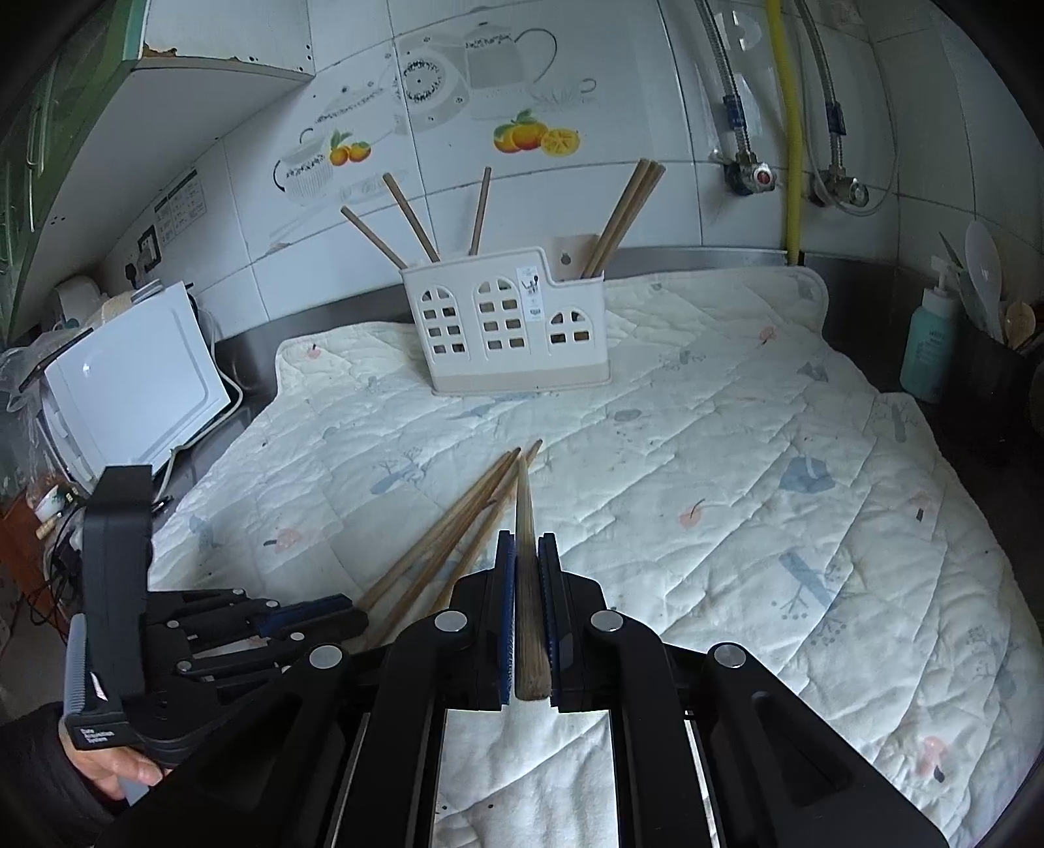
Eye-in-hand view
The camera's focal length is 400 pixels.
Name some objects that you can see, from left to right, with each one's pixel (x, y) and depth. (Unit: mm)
white plastic basket: [492, 323], 367 mm
white quilted mat: [735, 476], 244 mm

